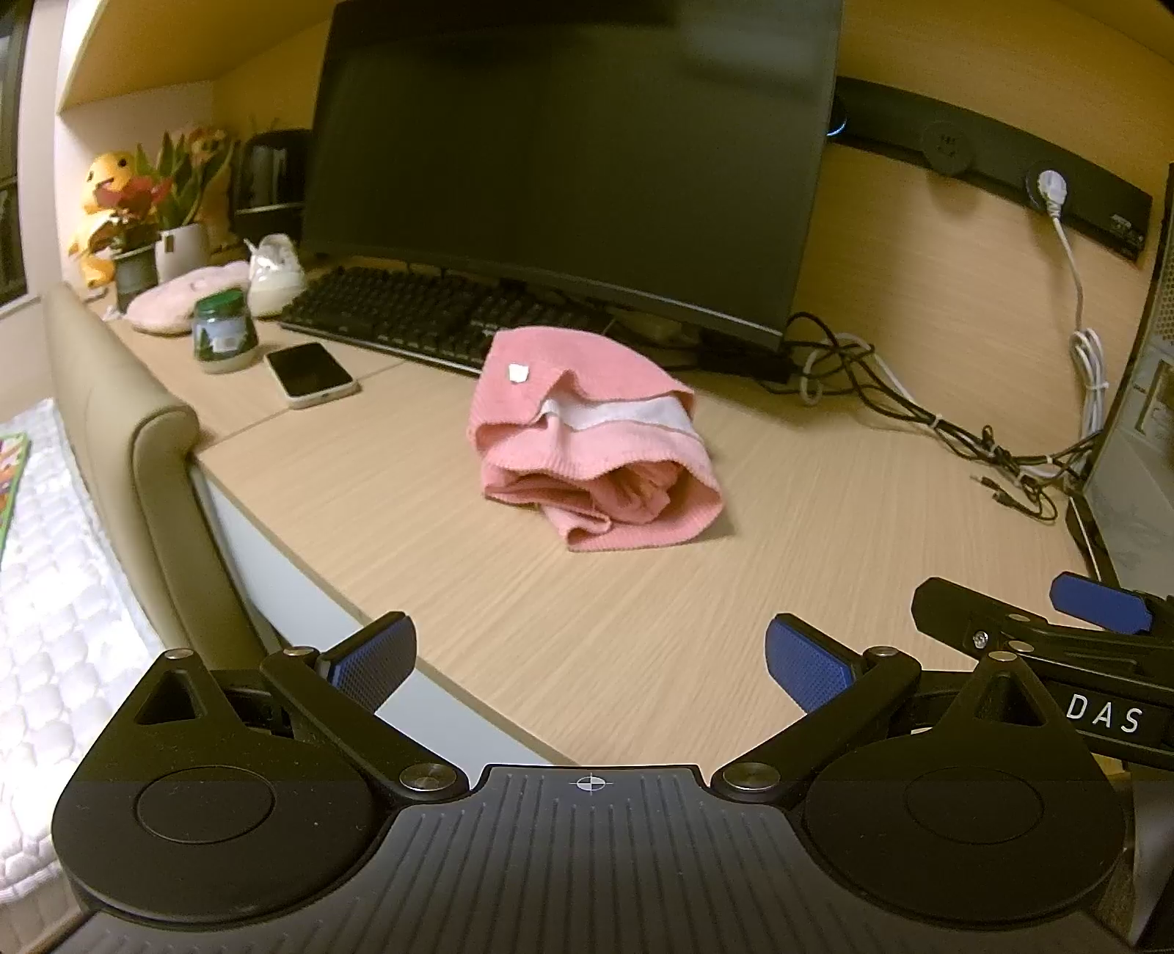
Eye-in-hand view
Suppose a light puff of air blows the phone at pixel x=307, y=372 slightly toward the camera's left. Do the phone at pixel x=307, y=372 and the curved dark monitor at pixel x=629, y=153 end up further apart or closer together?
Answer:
further apart
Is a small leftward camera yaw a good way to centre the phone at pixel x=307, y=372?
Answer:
yes
